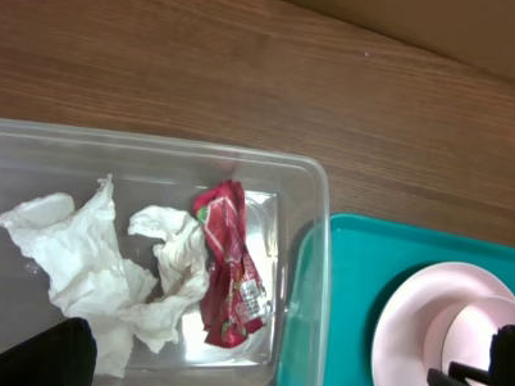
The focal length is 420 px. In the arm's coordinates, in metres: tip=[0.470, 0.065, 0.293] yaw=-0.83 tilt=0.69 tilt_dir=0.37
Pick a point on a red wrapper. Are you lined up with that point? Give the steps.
Red wrapper: at (227, 264)
Spot straight below the gripper: (204, 288)
Gap right in the image ≈ 0.018 m
Gap up in the image ≈ 0.019 m
Image right, in the arm's axes = (cos(yaw), sin(yaw)) = (cos(-0.83), sin(-0.83)) = (0.675, -0.738)
Image up, in the arm's axes = (-sin(yaw), cos(yaw)) = (0.738, 0.675)
Move = gap right * image right + gap up * image up = 0.018 * (0.675, -0.738) + 0.019 * (0.738, 0.675) = (0.026, 0.000) m
Target = tip + move = (0.470, 0.065) + (0.026, 0.000) = (0.496, 0.065) m
Length of the move = sqrt(0.026^2 + 0.000^2) = 0.026 m
Lined up (within 0.02 m)? 0.026 >= 0.02, so no
